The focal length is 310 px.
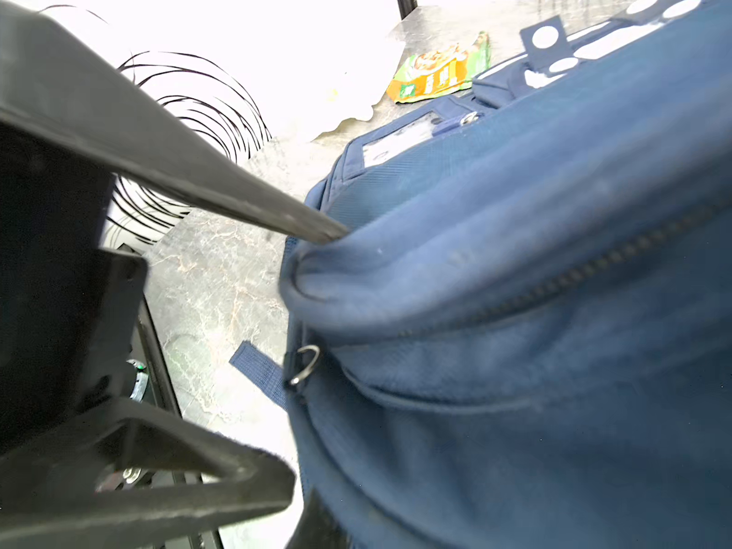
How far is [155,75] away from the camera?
465mm

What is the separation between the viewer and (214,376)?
30.9 centimetres

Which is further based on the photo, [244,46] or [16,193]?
[244,46]

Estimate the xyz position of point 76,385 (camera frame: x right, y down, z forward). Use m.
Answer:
(-0.092, 0.033, 0.095)

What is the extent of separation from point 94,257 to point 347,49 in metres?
0.688

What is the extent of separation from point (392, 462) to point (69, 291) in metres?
0.103

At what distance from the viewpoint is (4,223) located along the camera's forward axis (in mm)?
67

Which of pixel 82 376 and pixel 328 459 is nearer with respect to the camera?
pixel 328 459

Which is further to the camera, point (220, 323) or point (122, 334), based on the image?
point (220, 323)

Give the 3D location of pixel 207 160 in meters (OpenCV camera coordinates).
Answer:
(-0.034, -0.023, 0.065)

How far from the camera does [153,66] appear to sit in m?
0.459

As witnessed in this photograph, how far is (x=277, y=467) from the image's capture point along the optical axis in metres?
0.091

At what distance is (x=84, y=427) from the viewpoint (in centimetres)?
9.1

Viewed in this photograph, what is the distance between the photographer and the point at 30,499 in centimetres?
6.4

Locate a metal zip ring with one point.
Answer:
(304, 363)

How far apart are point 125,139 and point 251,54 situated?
1.978 ft

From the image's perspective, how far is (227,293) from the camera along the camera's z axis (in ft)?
1.214

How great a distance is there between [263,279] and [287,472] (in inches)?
11.44
